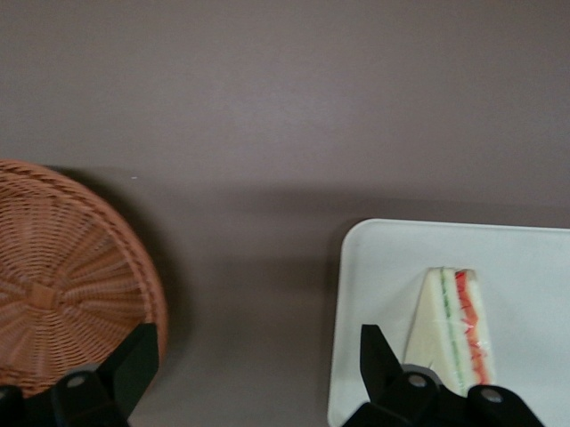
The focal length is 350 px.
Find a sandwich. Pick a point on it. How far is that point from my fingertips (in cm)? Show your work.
Where the fingertips would meet: at (261, 328), depth ≈ 16.3 cm
Sandwich: at (451, 325), depth ≈ 32.9 cm
Ahead = object depth − fingertip depth = 32.9 − 16.3 = 16.6 cm
Right of the fingertips ≈ 17.0 cm
Down from the fingertips ≈ 5.0 cm
Total distance = √(ahead² + right² + down²) = √(16.6² + 17.0² + 5.0²) = 24.3 cm
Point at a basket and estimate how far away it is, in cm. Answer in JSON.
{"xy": [66, 276], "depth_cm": 36.5}
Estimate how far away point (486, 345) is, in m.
0.319
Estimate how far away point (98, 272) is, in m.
0.362
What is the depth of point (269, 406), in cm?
40.7
